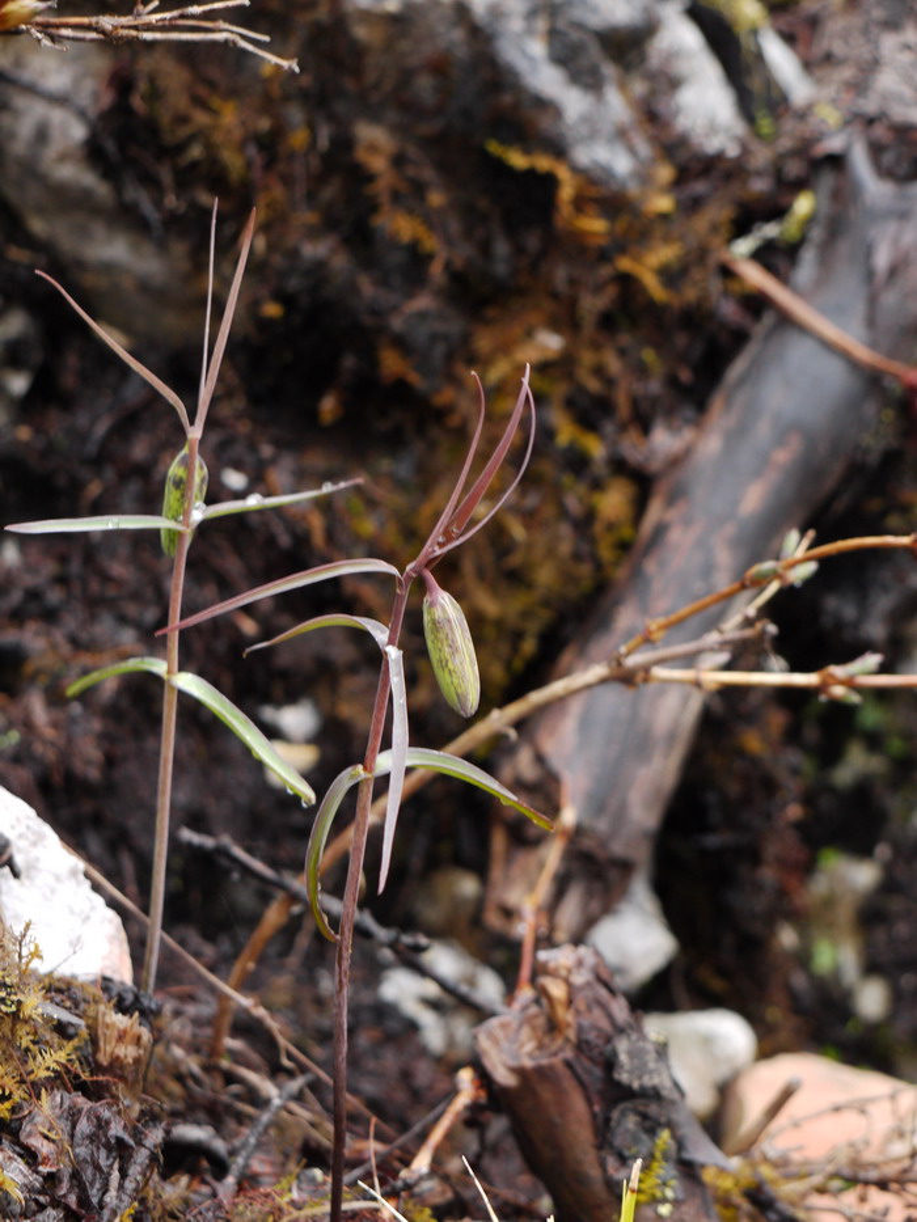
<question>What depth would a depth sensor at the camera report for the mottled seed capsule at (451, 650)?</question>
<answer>227 millimetres</answer>
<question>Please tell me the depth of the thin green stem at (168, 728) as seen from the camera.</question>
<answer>261 millimetres</answer>
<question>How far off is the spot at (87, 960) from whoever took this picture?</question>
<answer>266 millimetres</answer>
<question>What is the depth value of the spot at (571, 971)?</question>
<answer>289 millimetres</answer>
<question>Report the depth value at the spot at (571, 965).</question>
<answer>290 millimetres</answer>
